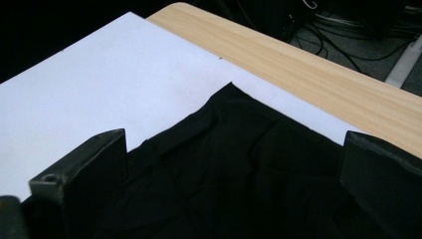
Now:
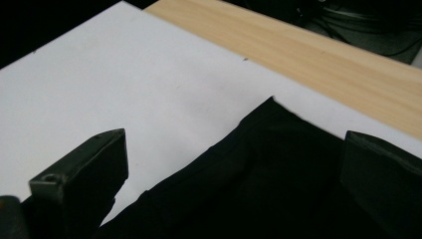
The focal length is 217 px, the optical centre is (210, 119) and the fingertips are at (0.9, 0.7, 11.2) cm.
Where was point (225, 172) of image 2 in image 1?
[197, 128]
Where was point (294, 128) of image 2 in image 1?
[243, 102]
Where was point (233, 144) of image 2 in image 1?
[203, 112]
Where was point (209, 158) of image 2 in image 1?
[188, 121]
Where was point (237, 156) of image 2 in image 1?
[205, 119]
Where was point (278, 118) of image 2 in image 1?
[233, 95]
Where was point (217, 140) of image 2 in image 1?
[195, 111]
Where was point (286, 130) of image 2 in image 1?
[238, 103]
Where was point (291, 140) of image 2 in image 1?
[241, 110]
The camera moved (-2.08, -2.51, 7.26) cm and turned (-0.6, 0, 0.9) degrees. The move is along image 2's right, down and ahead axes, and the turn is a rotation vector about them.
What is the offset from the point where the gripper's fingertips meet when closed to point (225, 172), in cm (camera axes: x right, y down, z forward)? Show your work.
In image 1: (197, 128)
Lens distortion: small
Corrected for the turn = (197, 128) rotated by (0.6, 0, -0.9) degrees = (197, 126)
Parallax in y = 126 - 172 = -46 px
Pixels from centre = 126 - 119 = 7 px
Depth = (focal length * move down - pixels from centre * move ahead) / parallax = (217 * (-2.51) - 7 * 7.26) / (-46) = (-544.67 - 50.82) / (-46) = -595.49 / (-46) = 12.9 cm
Right of the camera = (x - centre x) * depth / focal length = (225 - 210) * 12.9 / 217 = 0.9 cm
Down from the camera = (y - centre y) * depth / focal length = (172 - 119) * 12.9 / 217 = 3.2 cm
From the fingertips = (right, down, depth) - fingertips = (0.9, 3.2, 12.9) - (0.9, 0.7, 11.2) = (0.0, 2.5, 1.7) cm
Between the fingers? no
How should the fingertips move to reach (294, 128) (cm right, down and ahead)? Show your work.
In image 1: (243, 102)
Lens distortion: small
Corrected for the turn = (243, 102) rotated by (0.6, 0, -0.9) degrees = (243, 99)
Parallax in x = 243 - 294 = -51 px
Pixels from centre = 243 - 210 = 33 px
Depth = (focal length * move right - pixels from centre * move ahead) / parallax = (217 * (-2.08) - 33 * 7.26) / (-51) = (-451.36 - 239.58) / (-51) = -690.94 / (-51) = 13.5 cm
Right of the camera = (x - centre x) * depth / focal length = (294 - 210) * 13.5 / 217 = 5.2 cm
Down from the camera = (y - centre y) * depth / focal length = (128 - 119) * 13.5 / 217 = 0.6 cm
From the fingertips = (right, down, depth) - fingertips = (5.2, 0.6, 13.5) - (0.9, 0.7, 11.2) = (4.3, -0.1, 2.3) cm
Between the fingers? no
